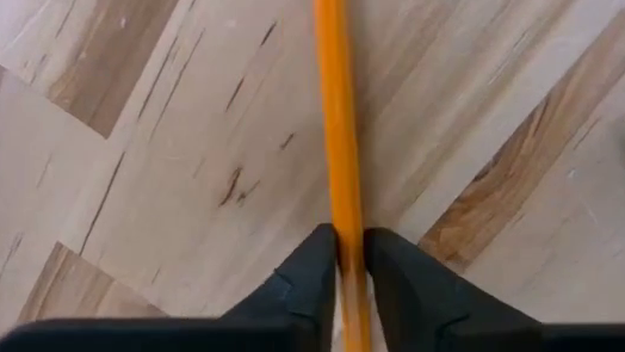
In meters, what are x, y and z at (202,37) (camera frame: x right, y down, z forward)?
(-0.020, -0.025, 0.070)

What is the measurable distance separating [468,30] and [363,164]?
0.094ft

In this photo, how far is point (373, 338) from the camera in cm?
8.4

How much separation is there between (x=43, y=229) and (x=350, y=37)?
3.22 inches

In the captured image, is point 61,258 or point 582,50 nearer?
point 582,50

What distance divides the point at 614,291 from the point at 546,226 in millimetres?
19

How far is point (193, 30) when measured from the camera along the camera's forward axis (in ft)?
0.231

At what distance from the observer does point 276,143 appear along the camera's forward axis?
0.073m

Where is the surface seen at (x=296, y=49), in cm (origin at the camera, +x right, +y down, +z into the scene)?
(-0.3, -2.2, 6.8)

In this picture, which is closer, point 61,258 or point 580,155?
point 580,155

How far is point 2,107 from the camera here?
0.284ft

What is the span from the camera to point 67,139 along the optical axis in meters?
0.083

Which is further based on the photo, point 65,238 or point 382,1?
point 65,238

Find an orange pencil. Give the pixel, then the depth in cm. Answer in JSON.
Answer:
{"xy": [338, 139], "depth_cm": 7.1}

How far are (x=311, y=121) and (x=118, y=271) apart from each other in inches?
2.29

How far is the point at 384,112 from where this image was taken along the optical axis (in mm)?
69

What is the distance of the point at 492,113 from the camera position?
0.066 metres

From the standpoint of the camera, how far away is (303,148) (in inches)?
2.86
